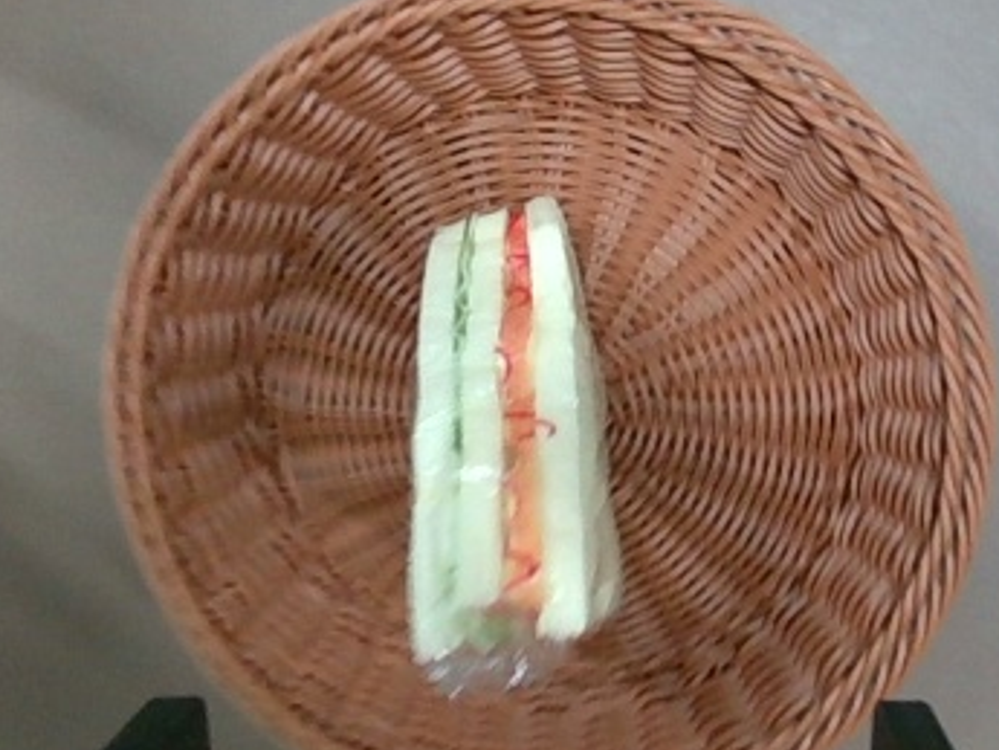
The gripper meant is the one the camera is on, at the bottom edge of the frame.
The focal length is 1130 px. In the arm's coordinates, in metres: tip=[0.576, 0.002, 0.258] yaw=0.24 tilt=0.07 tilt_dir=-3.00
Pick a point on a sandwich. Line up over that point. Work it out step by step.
Sandwich: at (511, 447)
Spot straight below the gripper: (642, 396)
Offset right in the picture ~ -0.033 m
Offset up in the picture ~ 0.001 m
Picture right, in the arm's axes = (cos(yaw), sin(yaw)) = (cos(0.24), sin(0.24)) = (0.971, 0.238)
Picture up, in the arm's axes = (-sin(yaw), cos(yaw)) = (-0.238, 0.971)
Move = offset right * picture right + offset up * picture up = -0.033 * (0.971, 0.238) + 0.001 * (-0.238, 0.971) = (-0.032, -0.007) m
New position = tip + move = (0.576, 0.002) + (-0.032, -0.007) = (0.544, -0.005) m
Distance to move = sqrt((-0.032)**2 + (-0.007)**2) = 0.033 m
Lined up already (within 0.02 m)? 0.033 >= 0.02, so no
